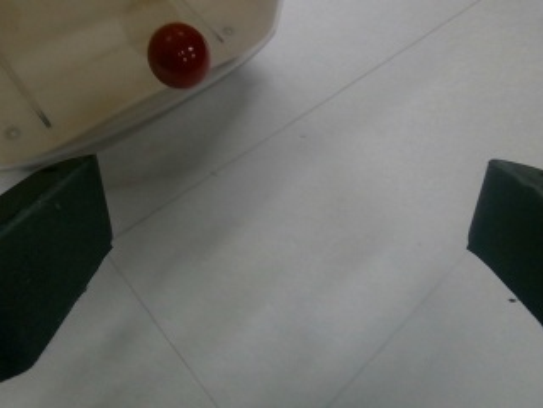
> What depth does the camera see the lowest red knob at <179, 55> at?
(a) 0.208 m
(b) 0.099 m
b
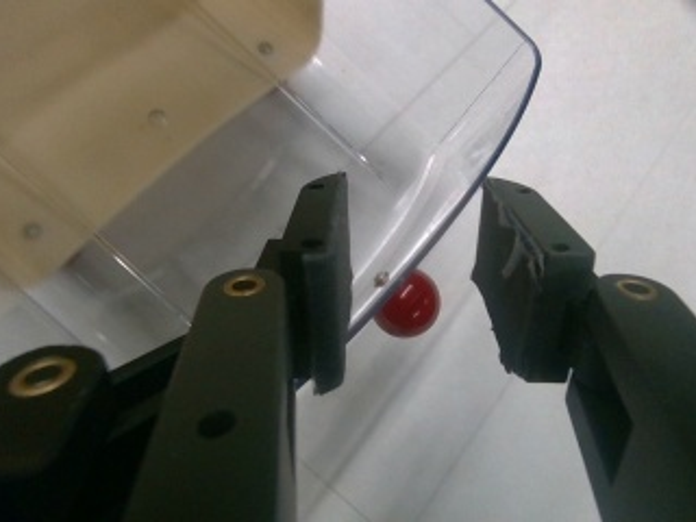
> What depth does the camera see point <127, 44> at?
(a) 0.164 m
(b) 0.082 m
a
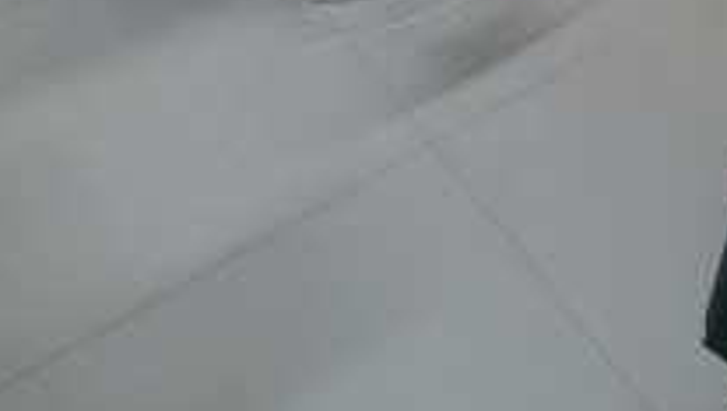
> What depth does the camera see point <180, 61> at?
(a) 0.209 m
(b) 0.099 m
a
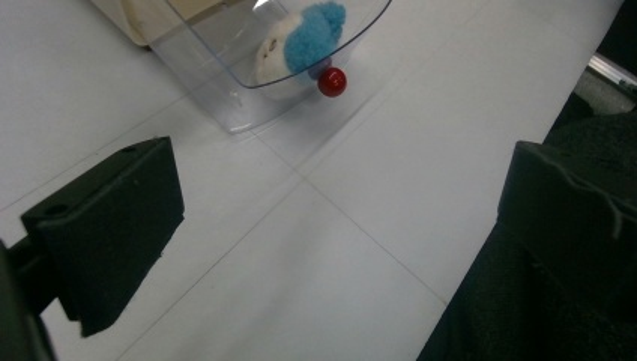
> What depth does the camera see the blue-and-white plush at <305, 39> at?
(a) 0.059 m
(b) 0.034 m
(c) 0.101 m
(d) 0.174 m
d
